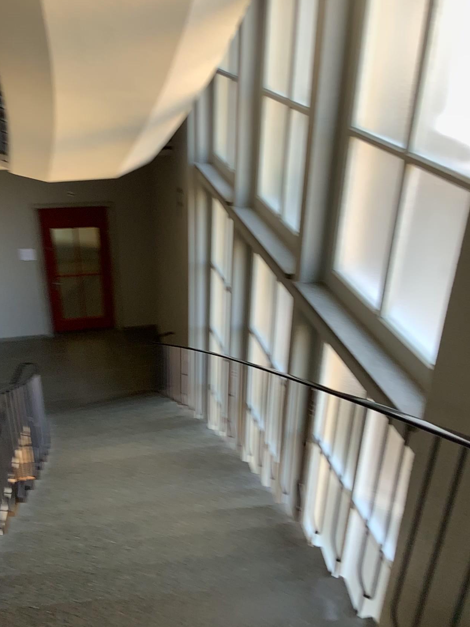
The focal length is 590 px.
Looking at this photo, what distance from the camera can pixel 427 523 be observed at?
2.41 m

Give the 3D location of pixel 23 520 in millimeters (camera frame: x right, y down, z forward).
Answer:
(-1196, 1168, 3376)

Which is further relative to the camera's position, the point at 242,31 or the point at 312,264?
the point at 242,31

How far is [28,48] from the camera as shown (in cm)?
364

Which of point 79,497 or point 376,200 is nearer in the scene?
point 376,200

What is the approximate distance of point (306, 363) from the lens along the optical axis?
3.86 meters

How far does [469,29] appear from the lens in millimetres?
2223

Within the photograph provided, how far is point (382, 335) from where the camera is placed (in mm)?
3132

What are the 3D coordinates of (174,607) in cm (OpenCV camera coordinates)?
(-23, 114, 231)

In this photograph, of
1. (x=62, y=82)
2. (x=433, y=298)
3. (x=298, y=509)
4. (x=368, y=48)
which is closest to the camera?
(x=433, y=298)

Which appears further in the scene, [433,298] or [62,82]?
[62,82]

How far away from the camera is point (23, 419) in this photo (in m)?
3.48

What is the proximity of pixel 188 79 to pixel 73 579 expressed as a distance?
323 centimetres

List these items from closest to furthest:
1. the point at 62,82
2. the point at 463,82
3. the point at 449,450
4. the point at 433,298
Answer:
the point at 463,82
the point at 449,450
the point at 433,298
the point at 62,82

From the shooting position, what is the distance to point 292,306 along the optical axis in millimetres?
4043

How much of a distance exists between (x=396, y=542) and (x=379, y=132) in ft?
6.94

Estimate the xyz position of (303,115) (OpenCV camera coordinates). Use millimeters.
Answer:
(394, -1126, 3379)

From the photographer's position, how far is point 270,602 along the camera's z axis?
7.65 ft

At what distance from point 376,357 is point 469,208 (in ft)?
3.83

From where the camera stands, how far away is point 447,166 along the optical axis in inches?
91.0

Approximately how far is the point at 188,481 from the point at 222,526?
904 millimetres

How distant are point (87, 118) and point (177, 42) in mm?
1387

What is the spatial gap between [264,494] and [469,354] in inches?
84.6
